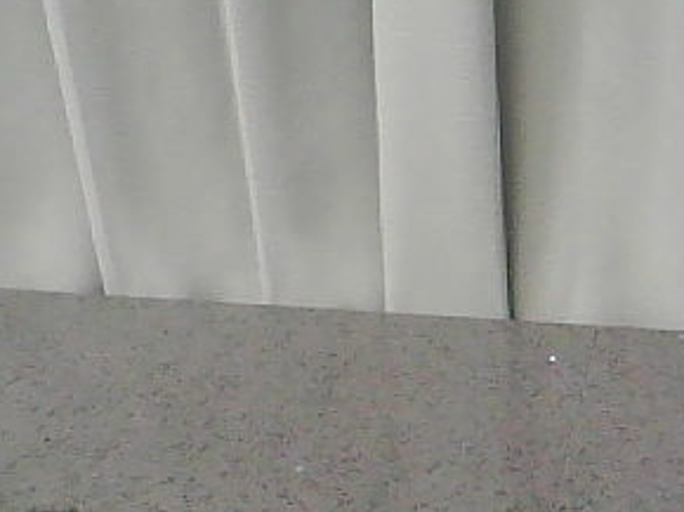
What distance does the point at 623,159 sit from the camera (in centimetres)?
78.3

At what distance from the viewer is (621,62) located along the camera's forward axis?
760mm

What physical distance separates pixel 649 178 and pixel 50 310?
0.46 metres

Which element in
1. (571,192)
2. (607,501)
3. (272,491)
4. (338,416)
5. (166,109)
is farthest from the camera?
(166,109)

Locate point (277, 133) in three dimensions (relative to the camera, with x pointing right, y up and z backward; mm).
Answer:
(-44, 85, -835)

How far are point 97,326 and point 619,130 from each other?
1.337 ft

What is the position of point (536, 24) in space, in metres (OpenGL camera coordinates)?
(0.127, 0.150, -0.766)

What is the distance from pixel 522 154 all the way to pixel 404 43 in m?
0.11

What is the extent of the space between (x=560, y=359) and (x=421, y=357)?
9.6 cm

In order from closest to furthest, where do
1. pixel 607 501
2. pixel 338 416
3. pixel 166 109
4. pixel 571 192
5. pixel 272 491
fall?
pixel 607 501 → pixel 272 491 → pixel 338 416 → pixel 571 192 → pixel 166 109

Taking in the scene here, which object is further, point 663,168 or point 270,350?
point 270,350

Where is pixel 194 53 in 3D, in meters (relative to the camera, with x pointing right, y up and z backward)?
(-0.102, 0.142, -0.848)

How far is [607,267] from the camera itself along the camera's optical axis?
81.6 cm

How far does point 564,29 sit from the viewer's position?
765 millimetres

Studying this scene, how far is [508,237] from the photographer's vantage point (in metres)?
0.83

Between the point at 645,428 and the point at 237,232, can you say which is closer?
the point at 645,428

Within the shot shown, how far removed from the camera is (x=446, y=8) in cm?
74.9

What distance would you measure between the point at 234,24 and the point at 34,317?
0.29 meters

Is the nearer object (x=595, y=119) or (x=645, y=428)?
(x=645, y=428)

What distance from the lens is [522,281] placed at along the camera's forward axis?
2.750 ft

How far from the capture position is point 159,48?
2.781 ft

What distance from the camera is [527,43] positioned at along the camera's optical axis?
77.2 centimetres

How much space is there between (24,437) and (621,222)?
0.42m
